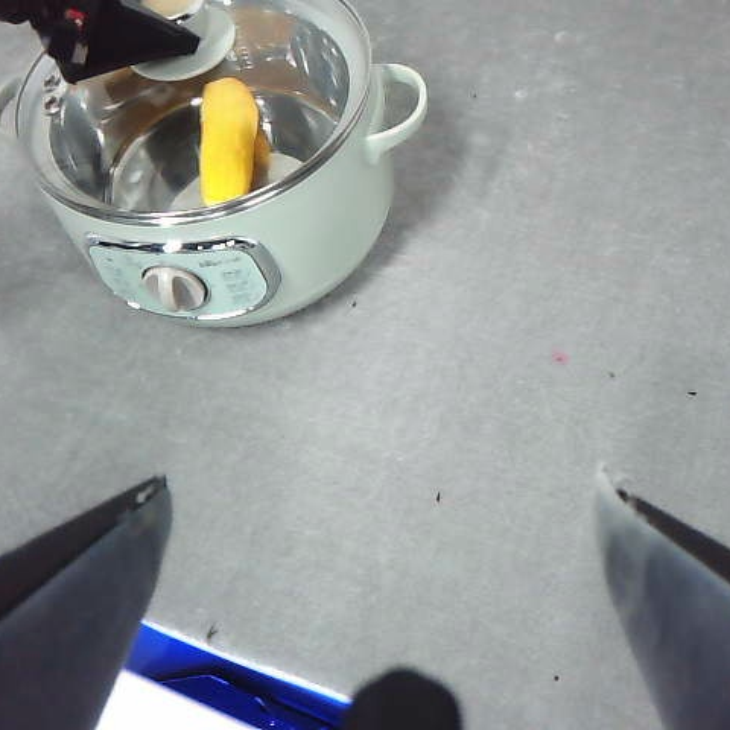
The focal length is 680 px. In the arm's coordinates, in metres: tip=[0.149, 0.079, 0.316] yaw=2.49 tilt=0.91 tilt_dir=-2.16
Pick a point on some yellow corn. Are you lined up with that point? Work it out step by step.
Yellow corn: at (231, 140)
Going straight down, the gripper lands at: (433, 679)
Offset right in the picture ≈ -0.135 m
Offset up in the picture ≈ 0.346 m
Picture right, in the arm's axes = (cos(yaw), sin(yaw)) = (cos(2.49), sin(2.49)) = (-0.795, 0.606)
Picture up, in the arm's axes = (-sin(yaw), cos(yaw)) = (-0.606, -0.795)
Move = offset right · picture right + offset up · picture up = -0.135 · (-0.795, 0.606) + 0.346 · (-0.606, -0.795) = (-0.102, -0.357) m
New position = tip + move = (0.149, 0.079) + (-0.102, -0.357) = (0.047, -0.278) m
Length of the move = √((-0.102)² + (-0.357)²) = 0.371 m
Lined up (within 0.02 m)? 0.371 ≥ 0.02, so no
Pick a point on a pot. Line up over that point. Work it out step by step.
Pot: at (338, 213)
Going straight down, the gripper lands at: (433, 679)
Offset right in the picture ≈ -0.053 m
Offset up in the picture ≈ 0.264 m
Picture right, in the arm's axes = (cos(yaw), sin(yaw)) = (cos(2.49), sin(2.49)) = (-0.795, 0.606)
Picture up, in the arm's axes = (-sin(yaw), cos(yaw)) = (-0.606, -0.795)
Move = offset right · picture right + offset up · picture up = -0.053 · (-0.795, 0.606) + 0.264 · (-0.606, -0.795) = (-0.118, -0.242) m
New position = tip + move = (0.149, 0.079) + (-0.118, -0.242) = (0.031, -0.163) m
Length of the move = √((-0.118)² + (-0.242)²) = 0.269 m
Lined up before moving (within 0.02 m)? 0.269 ≥ 0.02, so no
